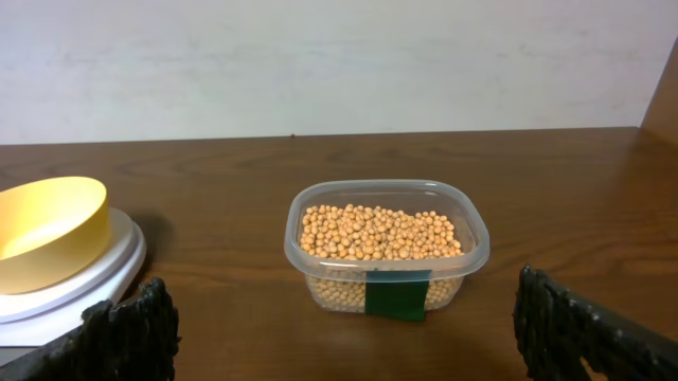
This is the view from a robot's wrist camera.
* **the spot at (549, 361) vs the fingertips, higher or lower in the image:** Lower.
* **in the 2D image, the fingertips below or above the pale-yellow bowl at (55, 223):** Below.
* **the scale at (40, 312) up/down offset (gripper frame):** 131 millimeters down.
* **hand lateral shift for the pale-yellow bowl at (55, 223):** 273 millimeters to the left.
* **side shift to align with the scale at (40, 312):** 235 millimeters to the left.
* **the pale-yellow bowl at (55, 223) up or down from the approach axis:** Down.
